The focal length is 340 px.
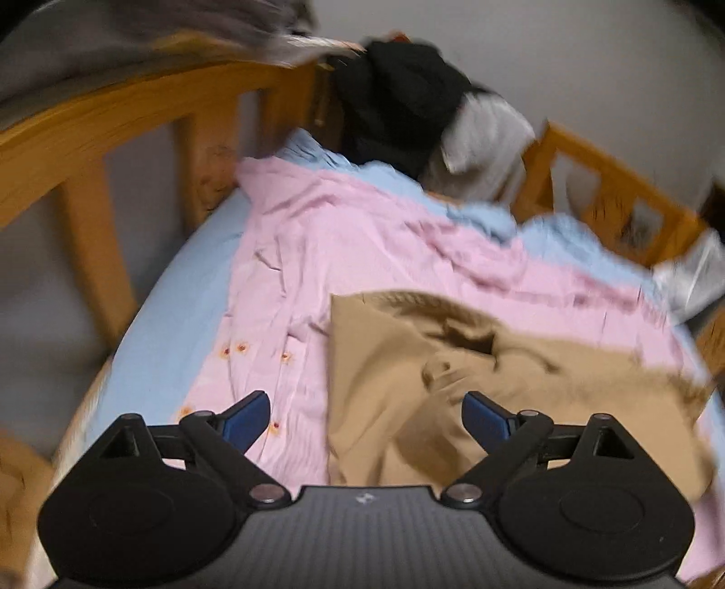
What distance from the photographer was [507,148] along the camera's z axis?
0.934m

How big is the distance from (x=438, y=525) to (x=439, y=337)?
287 mm

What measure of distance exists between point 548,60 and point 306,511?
95.91 inches

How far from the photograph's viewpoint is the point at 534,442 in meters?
0.077

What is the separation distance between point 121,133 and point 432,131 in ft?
2.650

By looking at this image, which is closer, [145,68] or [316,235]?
[145,68]

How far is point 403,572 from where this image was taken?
0.129 feet

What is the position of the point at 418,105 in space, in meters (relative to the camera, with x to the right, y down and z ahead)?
(0.127, -0.526, 0.729)

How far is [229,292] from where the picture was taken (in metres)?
0.320

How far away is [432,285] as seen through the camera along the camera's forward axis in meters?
0.405

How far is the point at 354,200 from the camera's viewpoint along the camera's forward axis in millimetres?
463

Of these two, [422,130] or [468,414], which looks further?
[422,130]

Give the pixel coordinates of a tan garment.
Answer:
[453,384]

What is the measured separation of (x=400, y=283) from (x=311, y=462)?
0.731 feet

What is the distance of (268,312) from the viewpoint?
311mm

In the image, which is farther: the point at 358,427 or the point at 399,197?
the point at 399,197

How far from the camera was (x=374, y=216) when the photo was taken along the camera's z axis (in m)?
0.441

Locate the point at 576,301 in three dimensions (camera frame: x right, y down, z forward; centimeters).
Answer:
(36.1, -2.1, 50.3)
